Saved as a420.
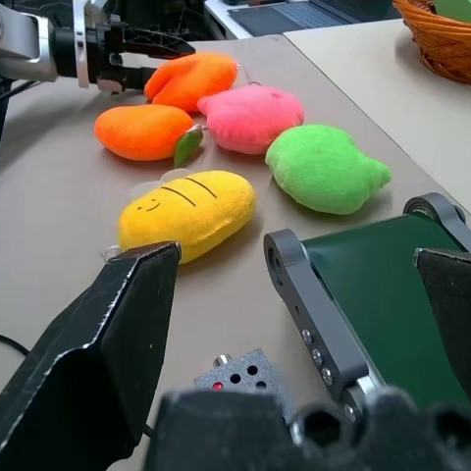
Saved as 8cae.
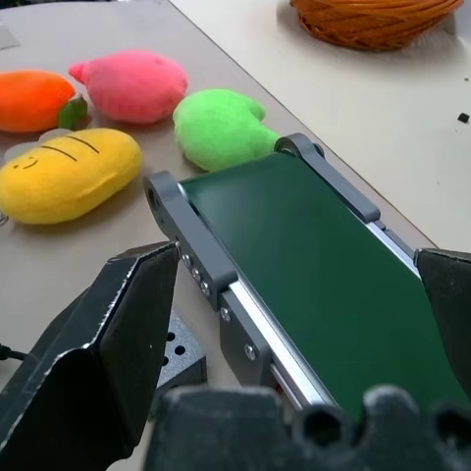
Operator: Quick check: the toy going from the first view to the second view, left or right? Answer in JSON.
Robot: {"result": "left"}
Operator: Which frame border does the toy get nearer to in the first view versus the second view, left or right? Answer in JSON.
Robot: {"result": "right"}
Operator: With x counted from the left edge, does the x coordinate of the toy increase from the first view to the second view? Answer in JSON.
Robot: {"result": "no"}
